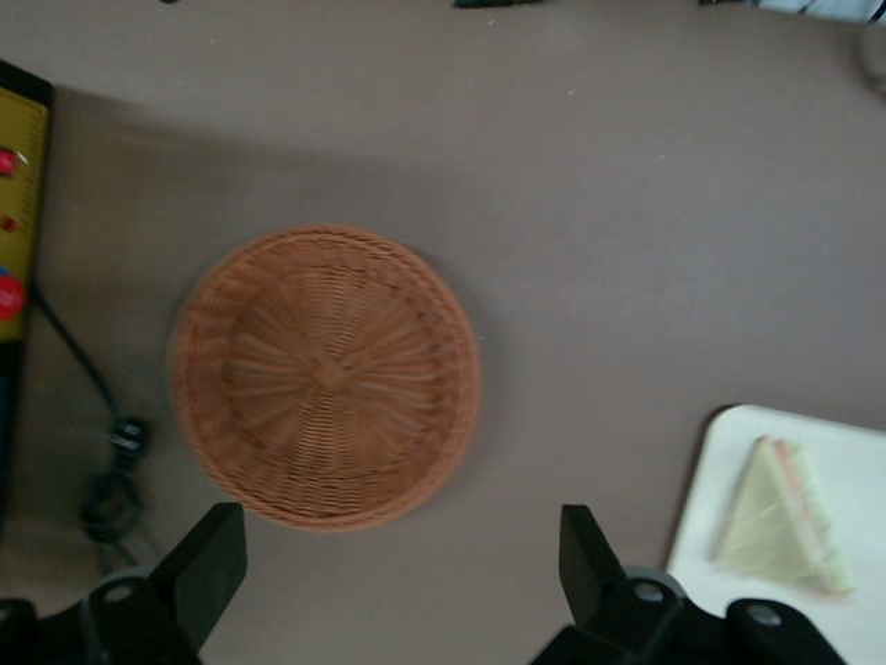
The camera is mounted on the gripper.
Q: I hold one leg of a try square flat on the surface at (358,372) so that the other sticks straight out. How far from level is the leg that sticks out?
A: 88°
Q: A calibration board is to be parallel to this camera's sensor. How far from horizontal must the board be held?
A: 6°
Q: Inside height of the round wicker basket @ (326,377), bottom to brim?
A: 0.042 meters
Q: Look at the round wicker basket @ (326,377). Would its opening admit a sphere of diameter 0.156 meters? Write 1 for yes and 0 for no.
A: 1
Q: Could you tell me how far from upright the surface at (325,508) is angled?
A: 37°
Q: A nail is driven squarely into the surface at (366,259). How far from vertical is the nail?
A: 57°
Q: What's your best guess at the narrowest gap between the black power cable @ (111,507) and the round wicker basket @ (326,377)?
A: 0.063 meters
